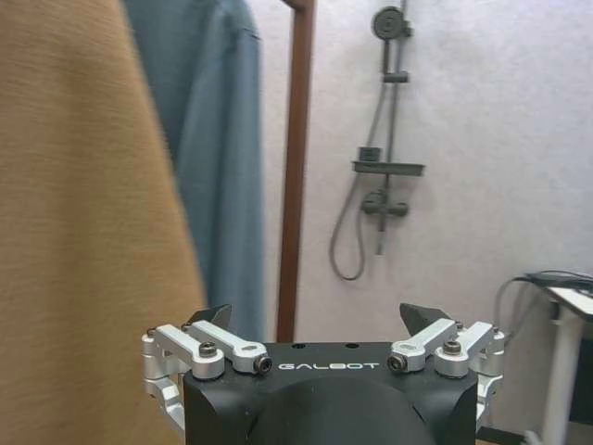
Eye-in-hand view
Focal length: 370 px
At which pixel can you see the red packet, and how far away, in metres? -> red packet not found
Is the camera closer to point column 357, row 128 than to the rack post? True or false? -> false
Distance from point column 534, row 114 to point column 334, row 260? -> about 0.97 m
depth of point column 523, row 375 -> about 1.44 m
